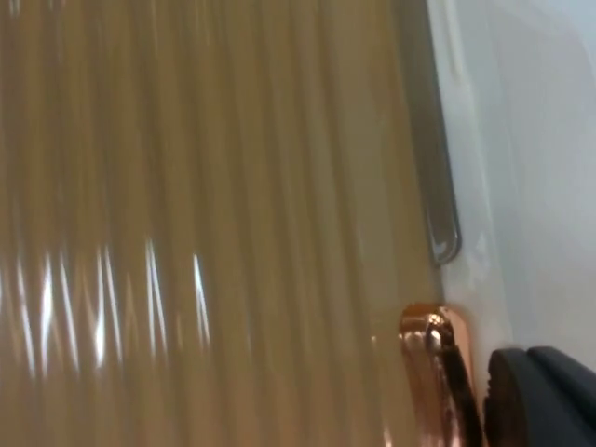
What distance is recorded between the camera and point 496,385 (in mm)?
113

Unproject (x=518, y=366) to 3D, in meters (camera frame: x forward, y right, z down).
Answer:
(0.107, 0.040, 0.025)

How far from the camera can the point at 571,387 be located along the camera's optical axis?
9.8 centimetres

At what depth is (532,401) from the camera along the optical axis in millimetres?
94

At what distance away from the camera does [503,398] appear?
0.108 m

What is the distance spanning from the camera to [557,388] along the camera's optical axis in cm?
9.8

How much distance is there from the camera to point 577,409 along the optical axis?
0.092 meters

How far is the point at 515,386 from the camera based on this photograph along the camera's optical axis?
0.329 ft

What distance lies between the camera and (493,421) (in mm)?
116

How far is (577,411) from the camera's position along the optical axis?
9.1 centimetres
